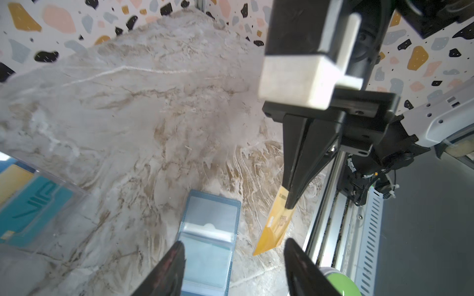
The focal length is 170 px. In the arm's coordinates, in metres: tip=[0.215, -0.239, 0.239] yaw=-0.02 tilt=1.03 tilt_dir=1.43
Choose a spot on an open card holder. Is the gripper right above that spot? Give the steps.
Open card holder: pixel (212, 217)
Spot straight below the gripper: (206, 261)
Offset right in the picture ≈ 0.008 m
Offset up in the picture ≈ 0.065 m
Picture right, in the arm's axes = (cos(yaw), sin(yaw)) = (cos(-0.02), sin(-0.02)) = (1.000, -0.020)
Picture up, in the arm's axes = (-sin(yaw), cos(yaw)) = (0.020, 1.000)
Move = offset right × picture right + offset up × picture up = 0.008 × (1.000, -0.020) + 0.065 × (0.020, 1.000) = (0.009, 0.065) m
New position = tip + move = (0.215, -0.239) + (0.009, 0.065) = (0.224, -0.174) m
Length of the move = √(0.009² + 0.065²) = 0.066 m
Lined up (within 0.02 m)? 0.066 ≥ 0.02, so no
